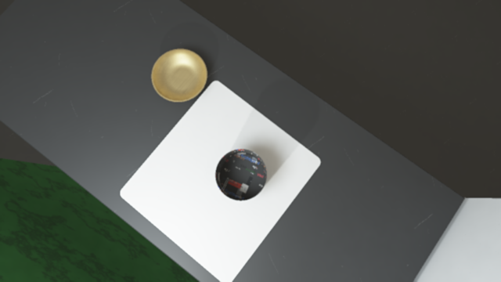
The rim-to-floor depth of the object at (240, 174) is 8.6 centimeters.
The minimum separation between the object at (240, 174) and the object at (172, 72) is 18.1 centimeters.
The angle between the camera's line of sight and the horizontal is 80°.
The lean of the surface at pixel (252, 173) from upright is 90°.
